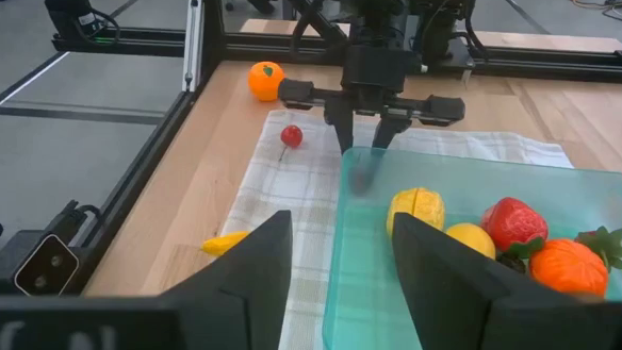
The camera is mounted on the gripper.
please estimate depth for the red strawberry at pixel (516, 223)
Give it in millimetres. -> 274
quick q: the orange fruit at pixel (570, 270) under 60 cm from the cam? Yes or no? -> Yes
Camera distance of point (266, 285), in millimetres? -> 76
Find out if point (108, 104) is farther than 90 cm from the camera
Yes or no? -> Yes
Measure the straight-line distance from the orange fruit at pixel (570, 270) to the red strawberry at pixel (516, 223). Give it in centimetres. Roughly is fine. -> 5
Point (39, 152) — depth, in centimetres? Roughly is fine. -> 167
